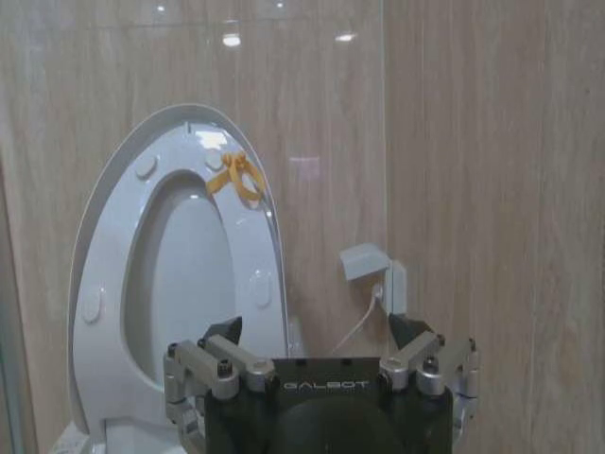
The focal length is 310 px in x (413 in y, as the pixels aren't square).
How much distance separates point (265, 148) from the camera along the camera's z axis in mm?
866

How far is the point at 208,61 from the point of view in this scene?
32.82 inches

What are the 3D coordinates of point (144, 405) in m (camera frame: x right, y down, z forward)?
(-0.280, 0.229, 0.531)

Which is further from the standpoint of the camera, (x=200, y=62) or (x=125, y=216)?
(x=200, y=62)

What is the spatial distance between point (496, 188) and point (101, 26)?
968mm

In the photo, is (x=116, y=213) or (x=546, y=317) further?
(x=116, y=213)

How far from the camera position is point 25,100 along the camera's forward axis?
82.3cm

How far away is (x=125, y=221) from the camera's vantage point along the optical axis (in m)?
0.563

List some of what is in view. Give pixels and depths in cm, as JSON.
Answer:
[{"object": "lid", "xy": [181, 274], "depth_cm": 59.9}]

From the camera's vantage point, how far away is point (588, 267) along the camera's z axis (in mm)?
294

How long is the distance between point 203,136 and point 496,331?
1.819ft

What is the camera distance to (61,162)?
84.0 centimetres

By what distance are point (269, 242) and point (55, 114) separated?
0.724m

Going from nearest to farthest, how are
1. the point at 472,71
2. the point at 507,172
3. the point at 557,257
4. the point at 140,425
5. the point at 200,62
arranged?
the point at 557,257 → the point at 507,172 → the point at 472,71 → the point at 140,425 → the point at 200,62

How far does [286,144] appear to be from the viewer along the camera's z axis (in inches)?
34.22

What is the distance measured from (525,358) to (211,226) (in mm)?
527

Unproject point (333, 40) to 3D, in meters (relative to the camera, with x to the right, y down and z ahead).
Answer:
(0.080, -0.395, 0.846)

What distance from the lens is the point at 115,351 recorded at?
1.722 ft
